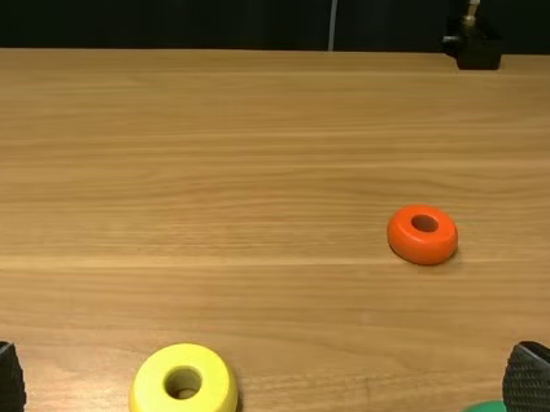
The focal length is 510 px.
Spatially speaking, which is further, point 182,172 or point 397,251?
point 182,172

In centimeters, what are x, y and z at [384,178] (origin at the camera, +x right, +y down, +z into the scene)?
(8.5, -2.2, 39.7)

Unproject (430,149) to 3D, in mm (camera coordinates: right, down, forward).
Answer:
(131, -48, 433)

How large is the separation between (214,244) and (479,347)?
166 mm

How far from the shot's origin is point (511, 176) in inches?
15.99

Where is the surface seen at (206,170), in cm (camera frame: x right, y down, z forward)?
(-5.3, -2.8, 39.4)

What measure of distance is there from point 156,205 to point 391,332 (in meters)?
0.180

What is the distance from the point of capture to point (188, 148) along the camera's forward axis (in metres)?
0.417

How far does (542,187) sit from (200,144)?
0.273 meters

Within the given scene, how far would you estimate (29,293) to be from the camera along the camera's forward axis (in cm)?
28.8

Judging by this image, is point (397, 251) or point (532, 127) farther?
point (532, 127)

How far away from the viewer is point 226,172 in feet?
1.286

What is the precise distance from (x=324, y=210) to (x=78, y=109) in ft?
0.843

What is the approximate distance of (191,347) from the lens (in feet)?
0.791

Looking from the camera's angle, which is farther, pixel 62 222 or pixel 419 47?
pixel 419 47

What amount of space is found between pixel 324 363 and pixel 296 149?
0.205 metres

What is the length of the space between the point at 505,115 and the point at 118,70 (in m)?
0.392

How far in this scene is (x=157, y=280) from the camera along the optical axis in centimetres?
30.1

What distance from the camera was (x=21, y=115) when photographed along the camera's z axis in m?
0.449

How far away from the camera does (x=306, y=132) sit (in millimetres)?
447

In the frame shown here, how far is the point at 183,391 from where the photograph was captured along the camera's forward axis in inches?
9.25

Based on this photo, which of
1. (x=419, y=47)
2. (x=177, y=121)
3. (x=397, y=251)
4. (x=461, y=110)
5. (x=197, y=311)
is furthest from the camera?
(x=419, y=47)

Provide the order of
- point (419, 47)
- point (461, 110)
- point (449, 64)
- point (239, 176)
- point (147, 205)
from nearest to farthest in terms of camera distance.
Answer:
point (147, 205)
point (239, 176)
point (461, 110)
point (449, 64)
point (419, 47)
